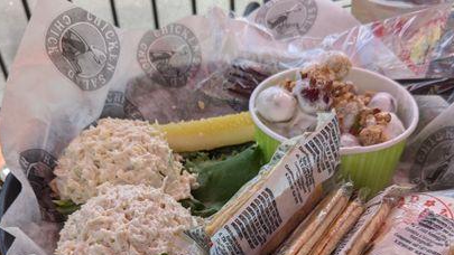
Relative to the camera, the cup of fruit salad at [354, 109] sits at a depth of 514 mm.
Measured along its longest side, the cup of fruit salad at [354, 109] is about 100 mm.
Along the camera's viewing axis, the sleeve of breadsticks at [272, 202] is 430 mm out.
